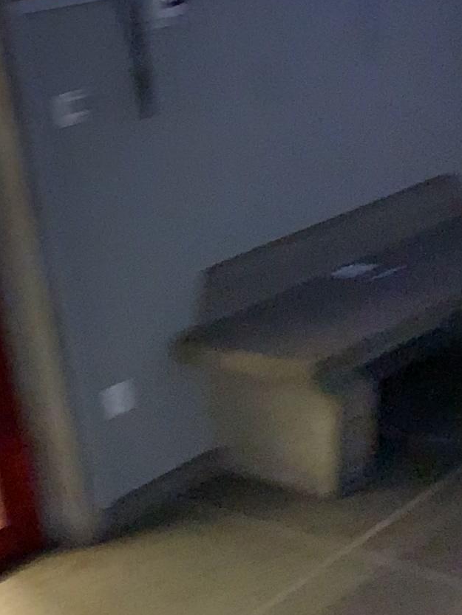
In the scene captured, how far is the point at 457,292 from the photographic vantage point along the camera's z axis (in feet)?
11.3

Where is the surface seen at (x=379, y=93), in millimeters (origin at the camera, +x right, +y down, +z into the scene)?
(503, -728, 4068)

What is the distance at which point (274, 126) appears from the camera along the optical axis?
12.0 feet

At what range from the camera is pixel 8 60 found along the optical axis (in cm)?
287

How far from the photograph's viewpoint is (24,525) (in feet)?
10.2

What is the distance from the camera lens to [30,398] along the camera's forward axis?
120 inches

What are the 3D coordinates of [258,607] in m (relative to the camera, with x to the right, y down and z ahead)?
(0.06, 0.70, 2.73)

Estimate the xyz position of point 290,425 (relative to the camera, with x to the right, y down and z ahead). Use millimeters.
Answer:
(161, 318, 3176)

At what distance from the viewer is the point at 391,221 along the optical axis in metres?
4.00

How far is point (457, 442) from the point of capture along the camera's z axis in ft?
11.3

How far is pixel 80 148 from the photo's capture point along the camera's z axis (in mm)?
3072

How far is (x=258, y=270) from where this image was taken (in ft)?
11.6
